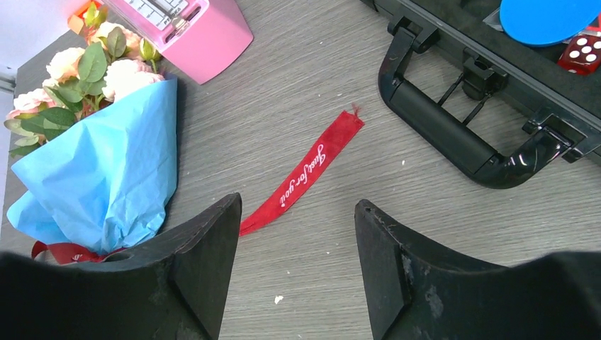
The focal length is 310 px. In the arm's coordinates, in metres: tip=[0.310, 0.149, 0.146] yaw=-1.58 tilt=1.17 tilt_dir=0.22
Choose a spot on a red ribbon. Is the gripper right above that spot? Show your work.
Red ribbon: at (69, 253)
Going straight down, the gripper lands at: (372, 221)
Offset right in the image ≈ -0.305 m
Offset up in the image ≈ -0.031 m
Image right, in the arm's axes = (cos(yaw), sin(yaw)) = (cos(-1.58), sin(-1.58)) = (-0.009, -1.000)
Image up, in the arm's axes = (-sin(yaw), cos(yaw)) = (1.000, -0.009)
Move = offset right × image right + offset up × image up = -0.305 × (-0.009, -1.000) + (-0.031) × (1.000, -0.009) = (-0.028, 0.305) m
Target = tip + move = (0.310, 0.149) + (-0.028, 0.305) = (0.282, 0.454) m
Distance to move = √((-0.028)² + 0.305²) = 0.306 m
Lined up (within 0.02 m)? 0.306 ≥ 0.02, so no
